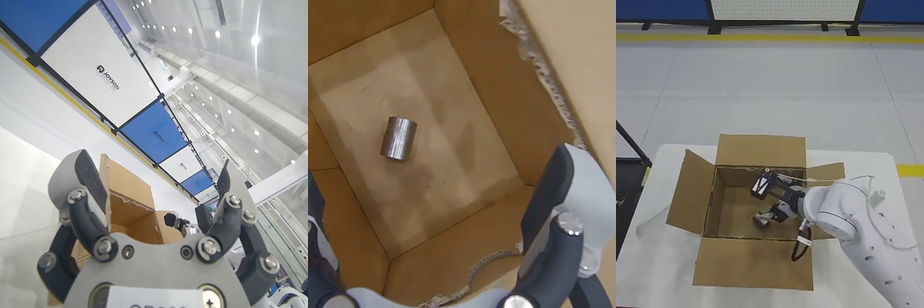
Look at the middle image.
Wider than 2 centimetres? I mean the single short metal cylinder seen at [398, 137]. Yes.
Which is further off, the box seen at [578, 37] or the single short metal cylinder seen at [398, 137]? single short metal cylinder
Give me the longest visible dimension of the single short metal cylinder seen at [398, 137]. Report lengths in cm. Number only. 5.3
